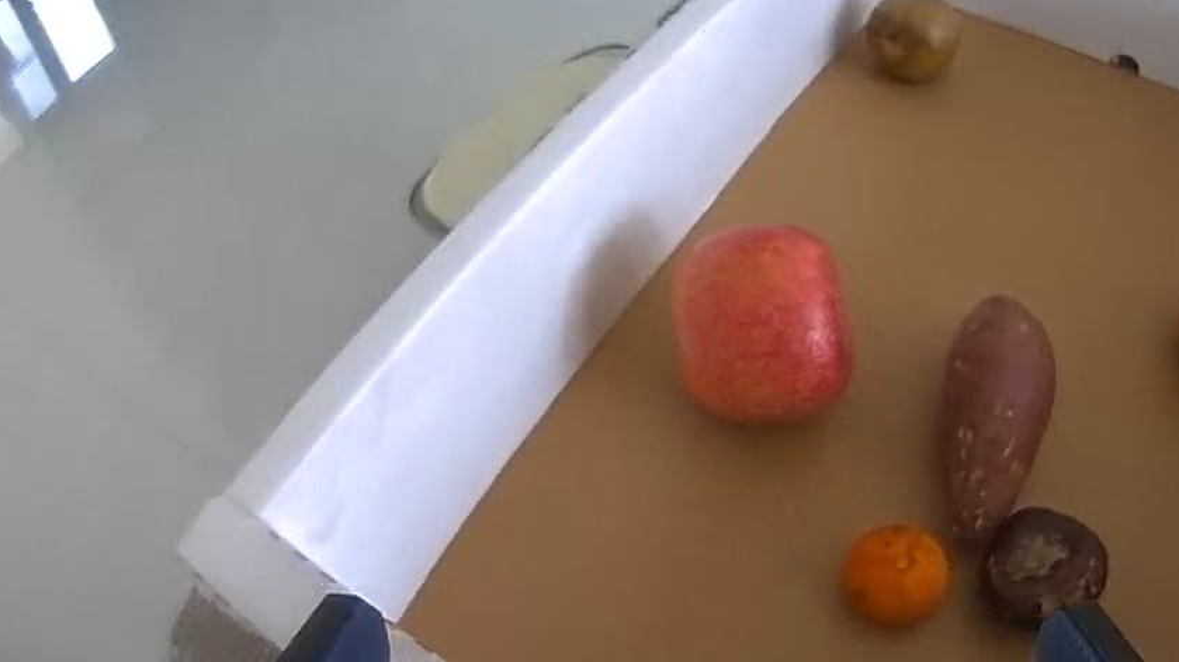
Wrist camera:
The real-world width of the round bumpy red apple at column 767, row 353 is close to 2.2 inches.
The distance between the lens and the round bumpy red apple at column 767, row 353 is 10.5 inches.
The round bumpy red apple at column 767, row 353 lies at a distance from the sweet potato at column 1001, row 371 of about 3.1 inches.
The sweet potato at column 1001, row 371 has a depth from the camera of 10.9 inches.
